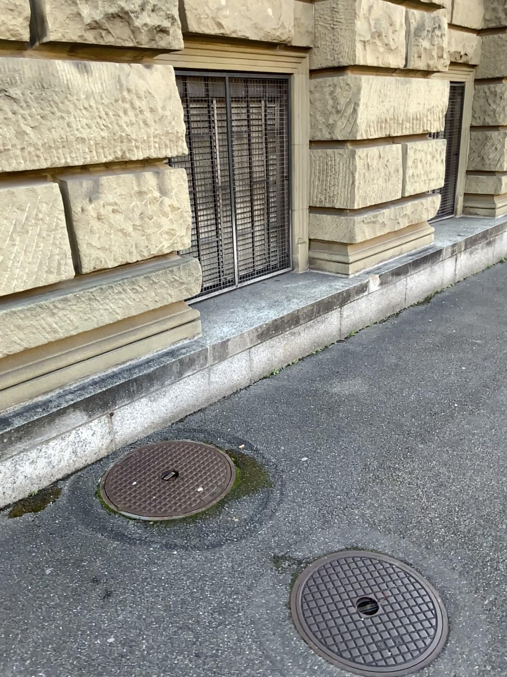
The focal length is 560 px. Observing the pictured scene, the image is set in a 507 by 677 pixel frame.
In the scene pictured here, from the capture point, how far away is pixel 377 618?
6.35ft

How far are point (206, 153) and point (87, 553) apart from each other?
9.08 ft

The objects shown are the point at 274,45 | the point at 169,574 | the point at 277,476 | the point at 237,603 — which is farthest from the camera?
the point at 274,45

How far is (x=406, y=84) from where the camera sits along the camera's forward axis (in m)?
4.67

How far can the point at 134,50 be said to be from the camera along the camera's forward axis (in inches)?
107

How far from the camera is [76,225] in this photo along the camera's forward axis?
2.65 metres

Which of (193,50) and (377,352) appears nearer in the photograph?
(193,50)

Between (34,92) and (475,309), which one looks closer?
(34,92)

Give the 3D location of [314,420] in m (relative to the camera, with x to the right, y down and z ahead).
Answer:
(0.36, 0.52, 3.23)

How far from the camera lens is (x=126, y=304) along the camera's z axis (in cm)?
290

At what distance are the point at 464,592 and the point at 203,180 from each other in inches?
119

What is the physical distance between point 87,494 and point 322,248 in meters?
2.85

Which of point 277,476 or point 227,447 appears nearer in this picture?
point 277,476

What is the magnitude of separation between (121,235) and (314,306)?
172 cm

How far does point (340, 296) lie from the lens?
4.31 m

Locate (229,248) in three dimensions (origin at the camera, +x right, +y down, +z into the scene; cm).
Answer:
(-18, -64, 435)

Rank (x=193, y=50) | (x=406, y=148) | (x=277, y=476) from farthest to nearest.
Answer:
(x=406, y=148) > (x=193, y=50) > (x=277, y=476)

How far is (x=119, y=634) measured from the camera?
187cm

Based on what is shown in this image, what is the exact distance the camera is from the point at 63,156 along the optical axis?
2492mm

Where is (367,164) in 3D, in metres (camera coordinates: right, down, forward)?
(0.93, -1.35, 4.52)

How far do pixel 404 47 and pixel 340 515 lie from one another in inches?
150

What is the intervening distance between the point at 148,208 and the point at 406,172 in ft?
9.53

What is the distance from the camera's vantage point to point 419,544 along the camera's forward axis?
2.27m
